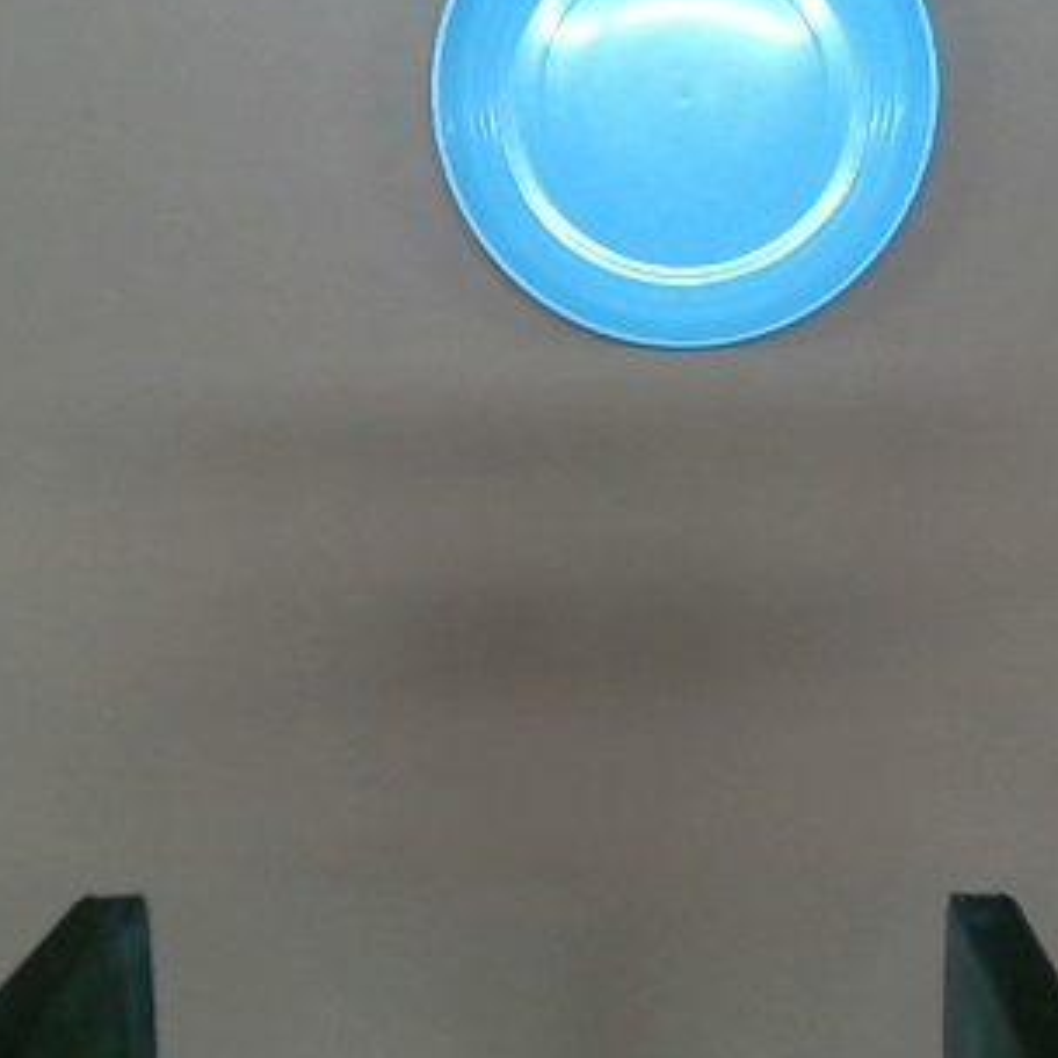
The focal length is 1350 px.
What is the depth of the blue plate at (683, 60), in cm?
53.3
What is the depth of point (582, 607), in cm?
59.2
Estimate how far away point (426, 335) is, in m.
0.568
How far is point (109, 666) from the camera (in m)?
0.596
